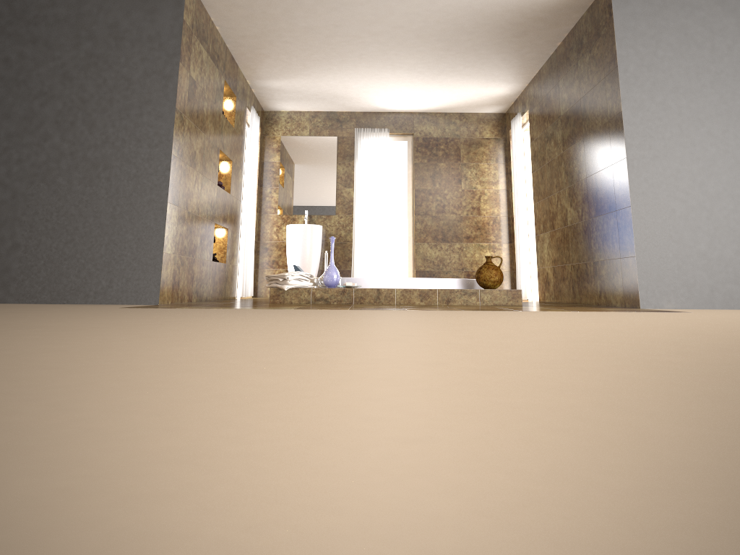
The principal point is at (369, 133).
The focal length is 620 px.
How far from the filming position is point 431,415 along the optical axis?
23.9 inches

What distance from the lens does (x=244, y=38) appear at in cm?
614

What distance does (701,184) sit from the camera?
4547 mm

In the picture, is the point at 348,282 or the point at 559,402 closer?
the point at 559,402

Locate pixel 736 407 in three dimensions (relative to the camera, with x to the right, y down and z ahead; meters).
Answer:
(0.39, 0.29, 0.66)

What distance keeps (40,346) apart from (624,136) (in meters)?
4.25

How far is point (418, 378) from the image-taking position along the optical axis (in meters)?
0.86

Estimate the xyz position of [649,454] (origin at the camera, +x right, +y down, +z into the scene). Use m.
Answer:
(0.21, 0.24, 0.47)

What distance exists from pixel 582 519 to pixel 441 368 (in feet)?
2.14

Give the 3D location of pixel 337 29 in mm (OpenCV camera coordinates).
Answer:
(-304, -989, 5906)

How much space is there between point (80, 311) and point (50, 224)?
5.45ft

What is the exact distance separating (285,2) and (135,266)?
2.46 metres

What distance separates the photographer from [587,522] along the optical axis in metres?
0.33

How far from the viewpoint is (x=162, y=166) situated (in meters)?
4.56

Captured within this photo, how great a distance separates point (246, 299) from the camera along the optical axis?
258 inches

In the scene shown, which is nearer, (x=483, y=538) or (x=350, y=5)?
(x=483, y=538)

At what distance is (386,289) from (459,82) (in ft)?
10.5

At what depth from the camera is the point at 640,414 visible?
623 millimetres

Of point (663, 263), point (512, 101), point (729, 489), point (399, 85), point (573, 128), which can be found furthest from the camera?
point (512, 101)

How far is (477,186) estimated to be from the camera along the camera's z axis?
330 inches

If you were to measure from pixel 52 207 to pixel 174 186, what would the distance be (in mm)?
851

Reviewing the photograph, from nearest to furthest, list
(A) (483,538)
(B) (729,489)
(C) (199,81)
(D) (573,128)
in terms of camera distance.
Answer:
(A) (483,538), (B) (729,489), (C) (199,81), (D) (573,128)

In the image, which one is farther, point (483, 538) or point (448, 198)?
point (448, 198)
